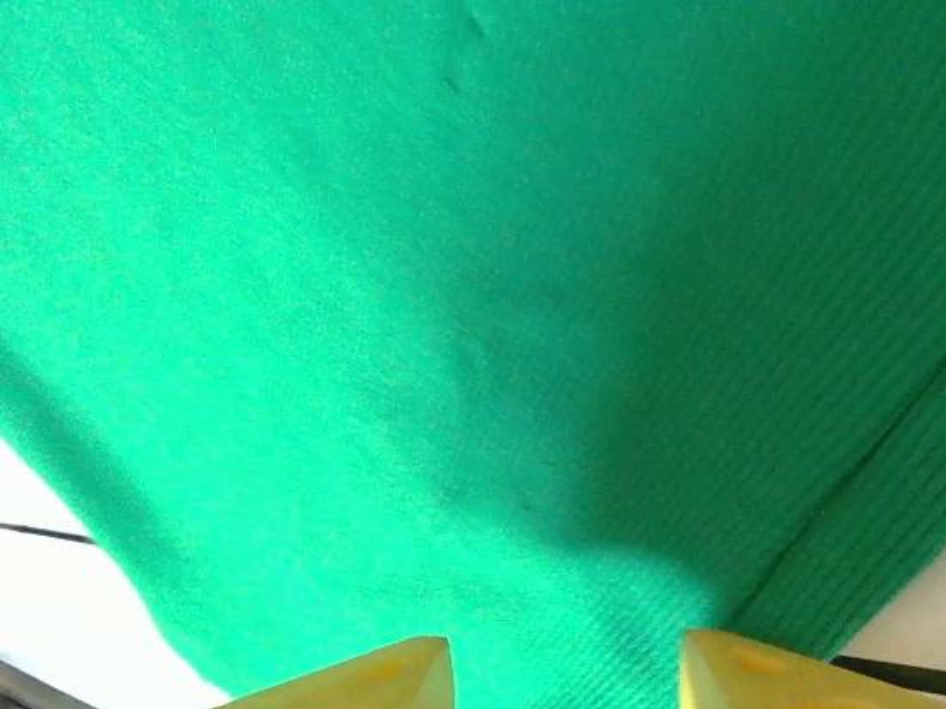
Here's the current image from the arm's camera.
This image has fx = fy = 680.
Pointing the fingers straight at the green cloth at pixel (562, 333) calls for a shift of 0.0 centimetres to the left and 4.1 centimetres up.
From the viewpoint of this photo, the green cloth is 9.5 centimetres away.
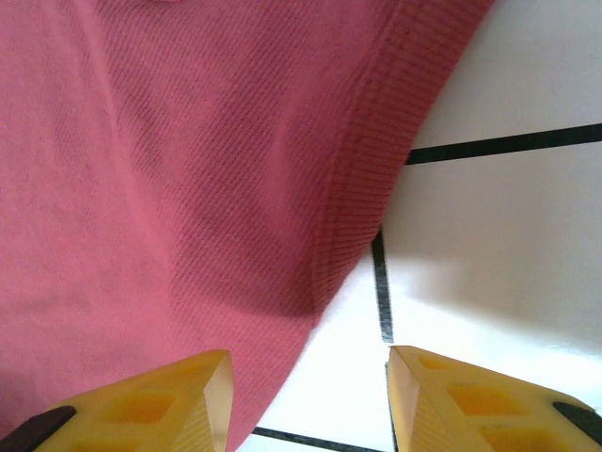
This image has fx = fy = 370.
Pointing the fingers straight at the red cloth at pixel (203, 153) calls for a shift of 3.3 centimetres to the left and 4.1 centimetres up.
From the viewpoint of this photo, the red cloth is 11.9 centimetres away.
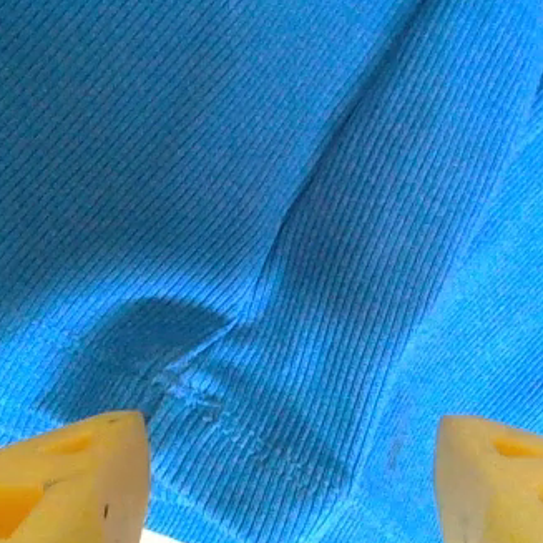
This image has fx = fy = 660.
Pointing the fingers straight at the ribbed blue cloth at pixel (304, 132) calls for a shift of 0.3 centimetres to the right and 2.7 centimetres up.
From the viewpoint of this photo, the ribbed blue cloth is 13.1 centimetres away.
